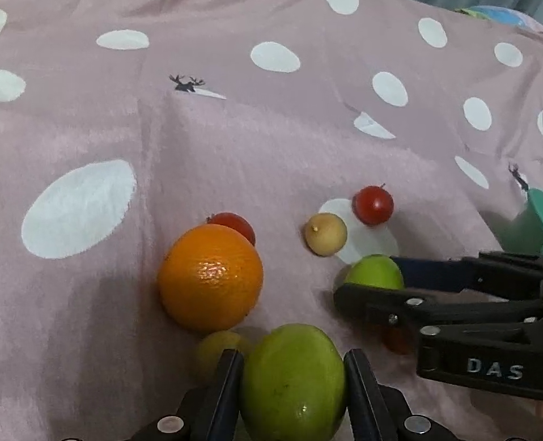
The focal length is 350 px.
Q1. How do the spot at (170, 347) and the spot at (96, 168) compare, which is closer to the camera?
A1. spot at (170, 347)

Q2. How do the spot at (160, 386) and the spot at (382, 323) compare, which is closer to the camera?
A2. spot at (160, 386)

Q3. How do the spot at (149, 302) and the spot at (46, 151) compare, which is closer to the camera?
A3. spot at (149, 302)

